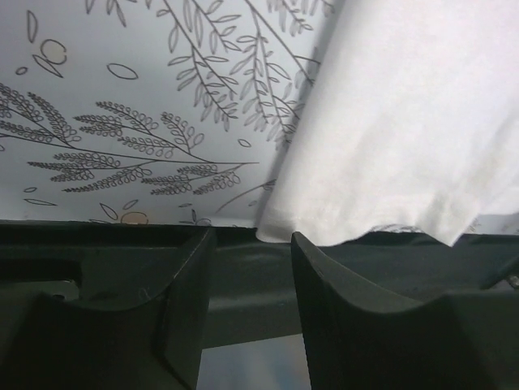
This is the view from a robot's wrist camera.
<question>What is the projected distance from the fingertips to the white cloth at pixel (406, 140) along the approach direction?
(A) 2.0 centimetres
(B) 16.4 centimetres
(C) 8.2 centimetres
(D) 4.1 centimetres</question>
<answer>(A) 2.0 centimetres</answer>
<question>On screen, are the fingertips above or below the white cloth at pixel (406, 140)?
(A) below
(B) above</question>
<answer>(A) below</answer>
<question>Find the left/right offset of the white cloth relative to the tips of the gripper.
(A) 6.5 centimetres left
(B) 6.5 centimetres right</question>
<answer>(B) 6.5 centimetres right</answer>
